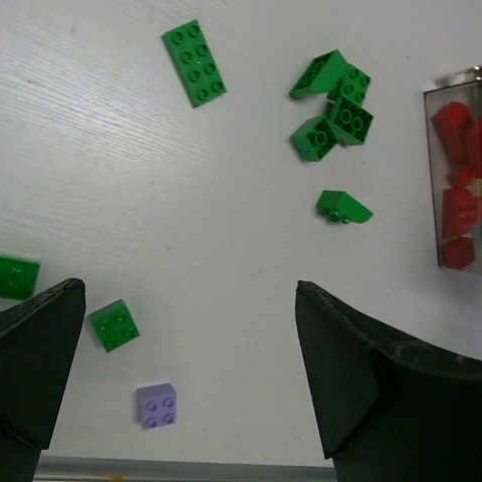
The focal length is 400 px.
[request] In a selfie-style mirrored version of this photo, is the pale purple brick at (157, 401) on the left side?
[reply] No.
[request] The pale purple brick at (157, 401) sits toward which compass direction, east or west, if this photo was taken with the camera level and looking north?
[reply] West.
